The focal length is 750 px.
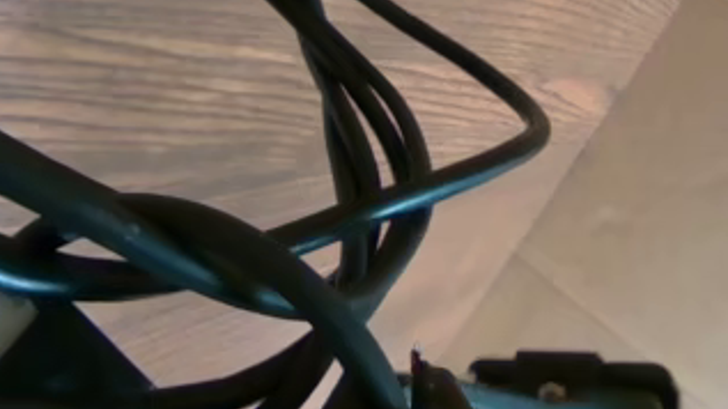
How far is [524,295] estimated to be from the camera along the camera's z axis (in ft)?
3.064

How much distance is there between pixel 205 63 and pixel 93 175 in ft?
0.213

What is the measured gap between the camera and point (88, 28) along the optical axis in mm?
261

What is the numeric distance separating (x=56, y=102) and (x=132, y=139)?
4.3cm

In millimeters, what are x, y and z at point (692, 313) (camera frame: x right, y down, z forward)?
(365, 121, 822)

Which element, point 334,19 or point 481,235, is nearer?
point 334,19

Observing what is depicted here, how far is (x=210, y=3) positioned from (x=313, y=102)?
10.7 centimetres

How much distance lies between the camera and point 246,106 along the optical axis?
0.354 meters

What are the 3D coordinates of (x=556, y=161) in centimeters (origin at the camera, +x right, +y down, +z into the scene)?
(21.4, -4.8, 81.6)

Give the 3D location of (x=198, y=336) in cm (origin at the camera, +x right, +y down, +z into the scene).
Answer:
(-10.0, 7.9, 46.9)

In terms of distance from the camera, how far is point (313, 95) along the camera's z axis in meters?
0.387

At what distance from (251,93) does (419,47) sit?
4.91 inches

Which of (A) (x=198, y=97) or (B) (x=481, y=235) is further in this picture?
(B) (x=481, y=235)

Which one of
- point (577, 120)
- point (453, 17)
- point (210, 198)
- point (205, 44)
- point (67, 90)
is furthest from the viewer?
point (577, 120)

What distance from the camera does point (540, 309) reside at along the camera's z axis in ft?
3.031

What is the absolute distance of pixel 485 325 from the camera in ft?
3.180

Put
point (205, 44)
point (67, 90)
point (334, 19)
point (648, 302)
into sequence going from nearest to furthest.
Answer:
point (67, 90), point (205, 44), point (334, 19), point (648, 302)

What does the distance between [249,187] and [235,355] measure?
16.9 cm

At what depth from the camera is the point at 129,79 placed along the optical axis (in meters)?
0.291

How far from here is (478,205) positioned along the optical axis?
0.711 m

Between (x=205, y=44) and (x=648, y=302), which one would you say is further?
(x=648, y=302)

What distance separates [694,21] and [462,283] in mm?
388

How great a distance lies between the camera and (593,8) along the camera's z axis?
0.600 metres
